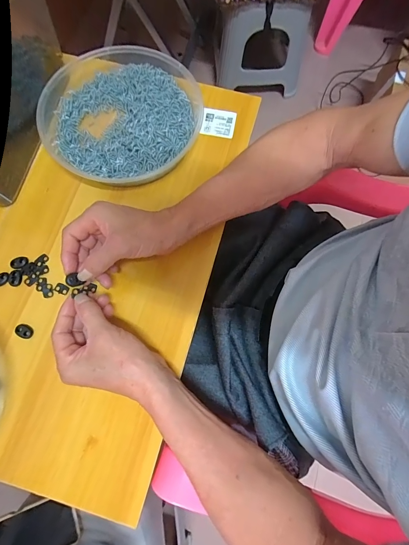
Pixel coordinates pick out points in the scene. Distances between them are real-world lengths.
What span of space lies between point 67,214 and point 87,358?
219mm

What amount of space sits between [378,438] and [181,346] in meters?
0.21

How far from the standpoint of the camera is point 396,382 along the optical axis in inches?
8.54

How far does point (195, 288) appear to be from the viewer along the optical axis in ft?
1.21

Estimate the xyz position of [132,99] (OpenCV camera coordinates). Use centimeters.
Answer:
(-11.0, -26.3, 42.2)

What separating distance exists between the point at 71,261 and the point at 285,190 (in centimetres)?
27.5

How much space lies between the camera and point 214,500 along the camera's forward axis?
0.837 ft

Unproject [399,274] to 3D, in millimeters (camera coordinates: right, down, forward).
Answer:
(172, 1, 244)

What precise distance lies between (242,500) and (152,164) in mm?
405

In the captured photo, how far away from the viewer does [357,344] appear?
245mm

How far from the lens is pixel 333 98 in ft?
3.46

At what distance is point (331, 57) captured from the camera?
1.11 metres

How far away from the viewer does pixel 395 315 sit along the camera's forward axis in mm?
237

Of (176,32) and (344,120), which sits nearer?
(344,120)

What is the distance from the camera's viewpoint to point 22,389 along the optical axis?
32.5cm

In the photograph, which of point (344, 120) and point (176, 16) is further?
point (176, 16)

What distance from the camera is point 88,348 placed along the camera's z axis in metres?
0.27

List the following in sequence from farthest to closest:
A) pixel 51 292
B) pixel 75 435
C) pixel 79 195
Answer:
pixel 79 195, pixel 51 292, pixel 75 435

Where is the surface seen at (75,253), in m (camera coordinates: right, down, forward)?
(-0.143, -0.021, 0.309)

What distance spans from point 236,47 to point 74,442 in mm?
1116

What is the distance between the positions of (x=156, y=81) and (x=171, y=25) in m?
0.94

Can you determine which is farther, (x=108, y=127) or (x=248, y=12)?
(x=248, y=12)

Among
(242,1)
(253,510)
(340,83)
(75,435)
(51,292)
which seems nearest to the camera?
(253,510)
